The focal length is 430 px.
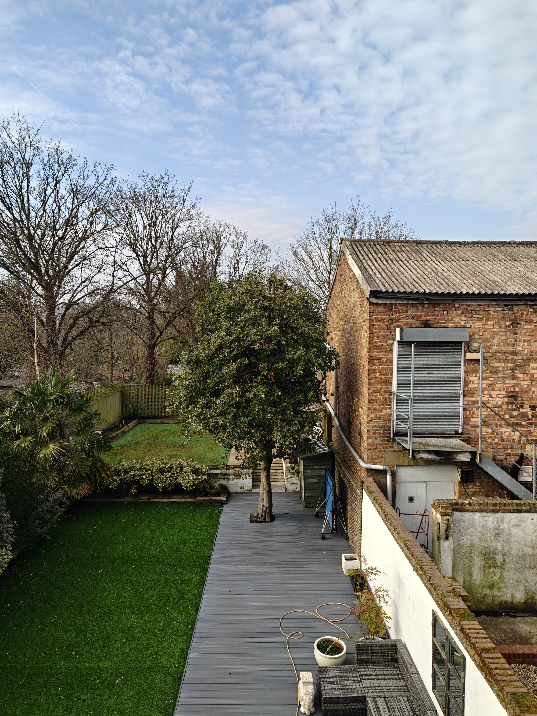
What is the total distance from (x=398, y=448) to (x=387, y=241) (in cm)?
545

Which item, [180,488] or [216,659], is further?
[180,488]

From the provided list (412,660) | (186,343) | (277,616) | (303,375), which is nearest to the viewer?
(412,660)

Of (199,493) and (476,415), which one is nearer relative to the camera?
(476,415)

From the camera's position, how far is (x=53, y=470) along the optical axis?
37.7 feet

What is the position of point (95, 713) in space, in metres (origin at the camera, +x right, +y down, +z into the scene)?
(-2.28, 4.68, 5.63)

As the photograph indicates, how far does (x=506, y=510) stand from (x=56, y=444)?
1025 cm

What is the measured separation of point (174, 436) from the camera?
21.3 m

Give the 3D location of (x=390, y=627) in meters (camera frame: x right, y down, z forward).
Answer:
(1.97, 4.35, 6.93)

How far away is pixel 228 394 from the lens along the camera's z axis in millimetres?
9562

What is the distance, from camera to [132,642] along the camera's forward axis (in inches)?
275

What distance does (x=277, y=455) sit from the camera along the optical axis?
10.5 m

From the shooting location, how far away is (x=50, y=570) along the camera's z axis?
9.16 meters

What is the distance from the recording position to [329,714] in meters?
5.50

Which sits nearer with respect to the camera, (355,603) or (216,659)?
(216,659)

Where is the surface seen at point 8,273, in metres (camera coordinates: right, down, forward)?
(-10.96, -3.55, 18.08)

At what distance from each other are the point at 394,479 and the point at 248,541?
3991 millimetres

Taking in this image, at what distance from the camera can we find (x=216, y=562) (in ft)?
31.4

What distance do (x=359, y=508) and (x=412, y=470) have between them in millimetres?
1486

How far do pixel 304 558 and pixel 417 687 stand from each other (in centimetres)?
457

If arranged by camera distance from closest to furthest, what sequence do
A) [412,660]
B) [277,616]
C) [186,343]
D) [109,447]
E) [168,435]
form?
[412,660] → [277,616] → [109,447] → [168,435] → [186,343]

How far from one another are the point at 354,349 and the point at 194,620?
6484 millimetres

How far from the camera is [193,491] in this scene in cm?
1320
